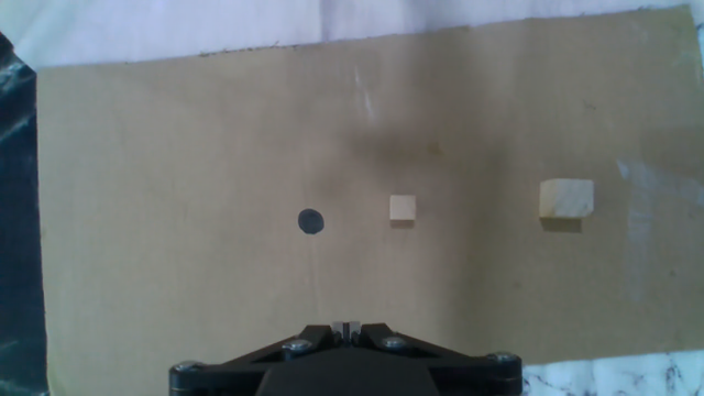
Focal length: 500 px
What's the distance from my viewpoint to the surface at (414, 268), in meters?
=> 0.418
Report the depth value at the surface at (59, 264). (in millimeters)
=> 418
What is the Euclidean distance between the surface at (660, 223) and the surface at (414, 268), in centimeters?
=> 21.1
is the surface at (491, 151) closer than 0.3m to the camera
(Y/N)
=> N
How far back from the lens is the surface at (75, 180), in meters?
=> 0.424
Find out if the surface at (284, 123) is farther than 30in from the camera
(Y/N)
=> N
